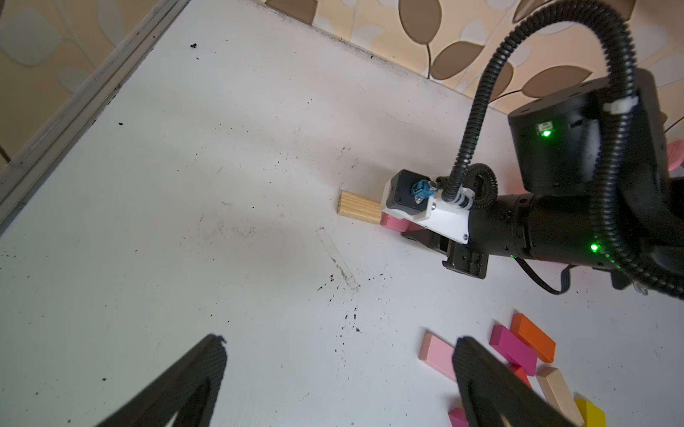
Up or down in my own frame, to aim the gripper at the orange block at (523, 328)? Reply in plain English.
In the gripper's own frame, pointing straight at the orange block at (523, 328) requires the gripper to move down.
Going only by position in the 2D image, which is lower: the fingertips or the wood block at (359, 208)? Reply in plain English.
In the 2D image, the fingertips appear lower than the wood block at (359, 208).
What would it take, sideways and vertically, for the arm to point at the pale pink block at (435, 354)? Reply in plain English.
The offset is 111 mm to the right and 176 mm down.
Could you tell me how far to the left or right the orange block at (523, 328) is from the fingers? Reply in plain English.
Around 253 mm to the right.
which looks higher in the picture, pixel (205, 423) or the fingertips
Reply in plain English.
The fingertips are higher in the picture.
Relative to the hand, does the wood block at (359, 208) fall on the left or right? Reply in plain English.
That's right.
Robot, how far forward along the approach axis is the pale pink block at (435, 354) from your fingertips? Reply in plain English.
About 115 mm along the axis.
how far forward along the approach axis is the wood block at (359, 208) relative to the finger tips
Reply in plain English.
The wood block at (359, 208) is 229 mm ahead.
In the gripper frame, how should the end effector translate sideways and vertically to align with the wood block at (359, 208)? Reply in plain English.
In the tool frame, pointing the fingers straight at the wood block at (359, 208) calls for a shift of 26 mm to the right and 53 mm down.
